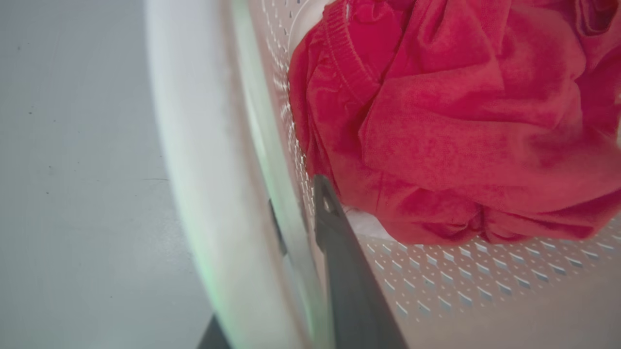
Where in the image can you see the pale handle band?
[194,146]

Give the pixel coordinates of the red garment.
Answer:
(461,120)

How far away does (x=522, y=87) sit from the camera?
150 mm
